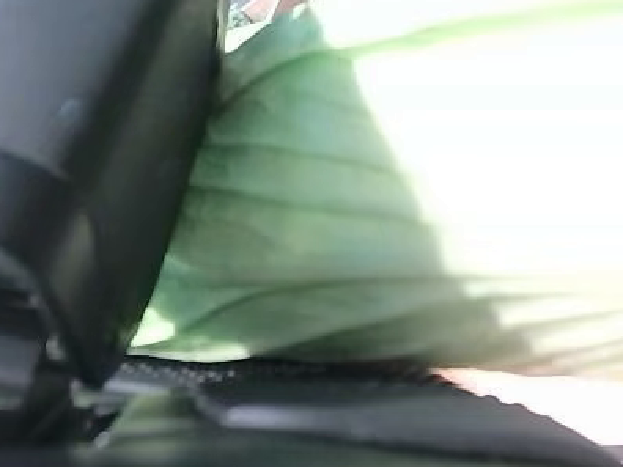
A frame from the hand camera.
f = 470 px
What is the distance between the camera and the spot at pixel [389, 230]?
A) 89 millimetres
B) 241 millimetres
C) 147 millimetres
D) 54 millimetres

A)

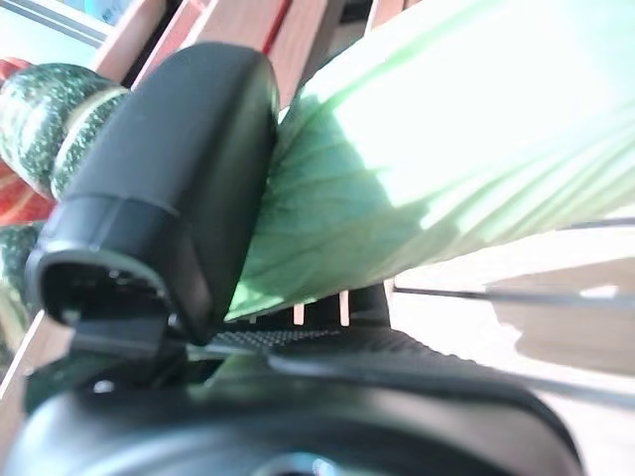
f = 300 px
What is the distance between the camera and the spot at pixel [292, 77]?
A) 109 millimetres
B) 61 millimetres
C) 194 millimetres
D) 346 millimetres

D)

